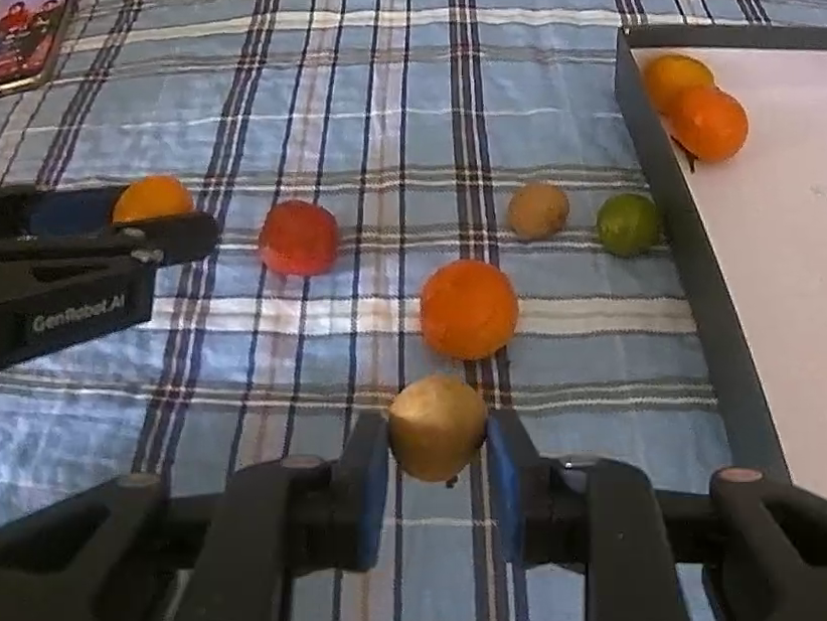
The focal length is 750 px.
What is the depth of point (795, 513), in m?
0.076
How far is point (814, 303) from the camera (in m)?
0.294
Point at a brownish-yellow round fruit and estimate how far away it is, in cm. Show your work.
Location: (439, 417)
Endpoints: (437, 374), (437, 481)
Span in pixels = 481 − 374 = 107 px
Real span ≈ 2.0 cm
Depth = focal length × real span / span in pixels = 750 × 2.0 / 107 = 14.0 cm
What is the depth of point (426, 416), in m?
0.134
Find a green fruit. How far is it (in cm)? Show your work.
Location: (629, 221)
Endpoints: (597, 225), (660, 225)
Span in pixels = 660 − 597 = 63 px
Real span ≈ 2.8 cm
Depth = focal length × real span / span in pixels = 750 × 2.8 / 63 = 33.3 cm
